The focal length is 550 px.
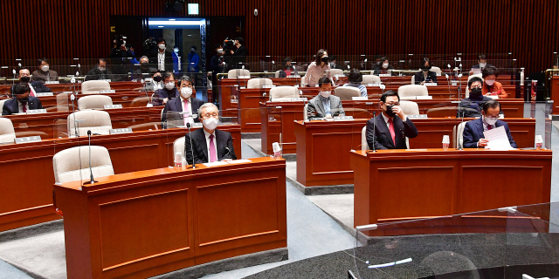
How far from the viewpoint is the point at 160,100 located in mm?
7840

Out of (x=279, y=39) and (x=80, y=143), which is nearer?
(x=80, y=143)

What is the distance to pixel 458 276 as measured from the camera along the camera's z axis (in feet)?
9.74

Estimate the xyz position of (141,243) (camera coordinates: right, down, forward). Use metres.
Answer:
(-1.01, 0.76, 4.04)

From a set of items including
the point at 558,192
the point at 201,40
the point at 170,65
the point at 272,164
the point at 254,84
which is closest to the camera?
the point at 272,164

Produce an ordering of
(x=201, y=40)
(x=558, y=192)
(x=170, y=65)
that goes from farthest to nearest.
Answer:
1. (x=201, y=40)
2. (x=170, y=65)
3. (x=558, y=192)

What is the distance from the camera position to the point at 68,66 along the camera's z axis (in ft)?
42.4

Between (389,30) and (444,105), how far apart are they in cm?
1028

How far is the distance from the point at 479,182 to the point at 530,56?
42.1 feet

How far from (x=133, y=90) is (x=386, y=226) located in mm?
7481

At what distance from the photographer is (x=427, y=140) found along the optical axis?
655cm

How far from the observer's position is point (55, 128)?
18.1ft

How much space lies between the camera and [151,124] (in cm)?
604

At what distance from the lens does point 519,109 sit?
26.7 feet

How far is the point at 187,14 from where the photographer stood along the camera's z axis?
14883mm

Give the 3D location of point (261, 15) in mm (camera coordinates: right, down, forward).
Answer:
(-502, -3492, 15477)

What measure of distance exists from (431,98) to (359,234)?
5.63 m

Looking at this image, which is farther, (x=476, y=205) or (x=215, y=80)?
(x=215, y=80)

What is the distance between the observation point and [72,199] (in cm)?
390

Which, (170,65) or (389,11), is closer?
(170,65)

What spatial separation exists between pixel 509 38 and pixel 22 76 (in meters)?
13.3

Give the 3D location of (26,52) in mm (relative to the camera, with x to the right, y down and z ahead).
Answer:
(-6418, -2206, 14000)

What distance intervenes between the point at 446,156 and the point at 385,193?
0.65 metres
